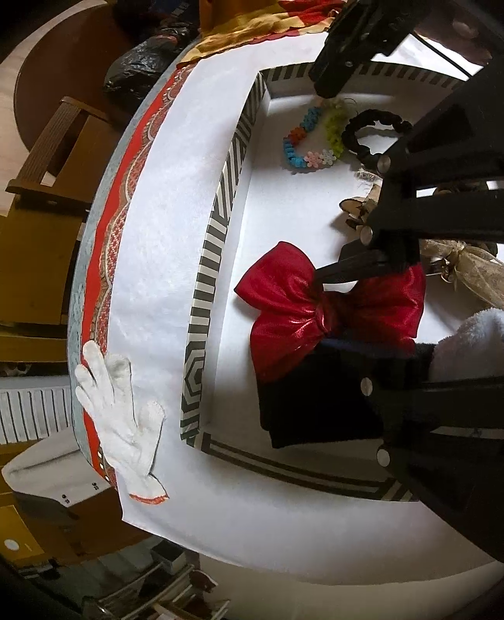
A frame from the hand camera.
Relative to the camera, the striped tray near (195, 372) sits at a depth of 14 cm.
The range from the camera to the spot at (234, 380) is 16 cm.
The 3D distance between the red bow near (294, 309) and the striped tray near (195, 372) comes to 7 cm.
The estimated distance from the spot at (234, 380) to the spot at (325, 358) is 7 cm.
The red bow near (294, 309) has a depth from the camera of 13 cm.
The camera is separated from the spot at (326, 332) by 12 cm.
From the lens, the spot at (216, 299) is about 15 cm away.
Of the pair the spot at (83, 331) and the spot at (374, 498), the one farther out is the spot at (83, 331).
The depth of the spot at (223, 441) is 14 cm.
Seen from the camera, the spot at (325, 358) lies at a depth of 11 cm.
